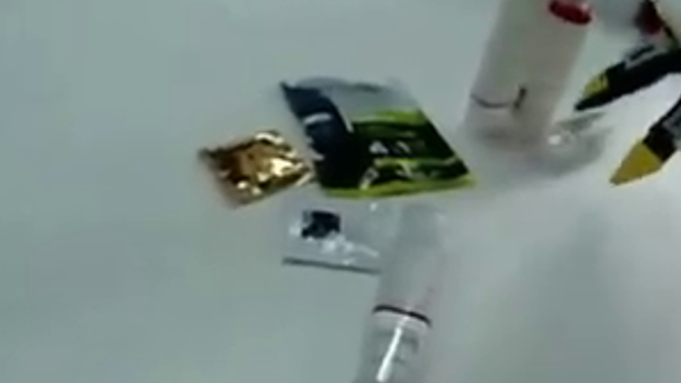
The breadth of the gold packet is about 6.1 cm.
The gold packet lies at roughly 33.0 cm from the camera.
